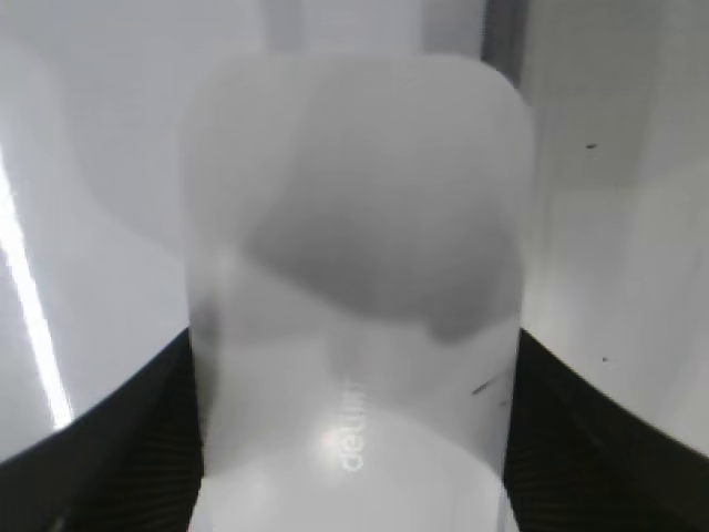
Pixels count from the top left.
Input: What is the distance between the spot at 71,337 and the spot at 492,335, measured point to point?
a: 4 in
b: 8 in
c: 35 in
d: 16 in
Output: b
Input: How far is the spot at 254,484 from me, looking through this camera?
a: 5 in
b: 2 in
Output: a
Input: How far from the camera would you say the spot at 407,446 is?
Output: 4 in.
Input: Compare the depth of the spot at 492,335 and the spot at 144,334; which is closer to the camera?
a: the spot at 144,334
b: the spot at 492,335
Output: b
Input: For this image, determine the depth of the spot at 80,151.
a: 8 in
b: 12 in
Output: a
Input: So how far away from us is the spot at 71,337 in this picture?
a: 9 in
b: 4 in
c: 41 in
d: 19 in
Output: a
